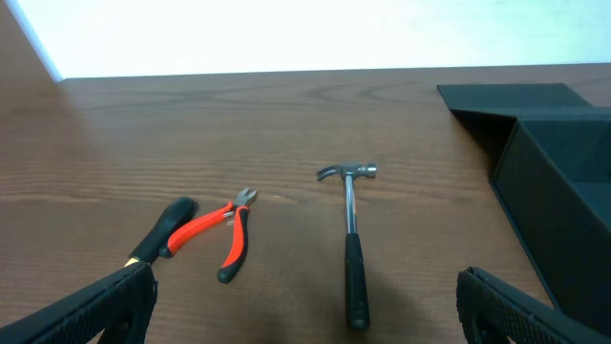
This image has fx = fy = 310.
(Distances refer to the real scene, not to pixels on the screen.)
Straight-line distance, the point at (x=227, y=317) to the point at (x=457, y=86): 483 millimeters.
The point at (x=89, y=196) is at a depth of 354 millimeters.
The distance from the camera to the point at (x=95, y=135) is 456 millimeters.
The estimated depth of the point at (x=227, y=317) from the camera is 239 millimeters.
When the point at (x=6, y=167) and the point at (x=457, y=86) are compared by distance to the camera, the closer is the point at (x=6, y=167).
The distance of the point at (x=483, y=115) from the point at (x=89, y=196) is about 465 millimeters.
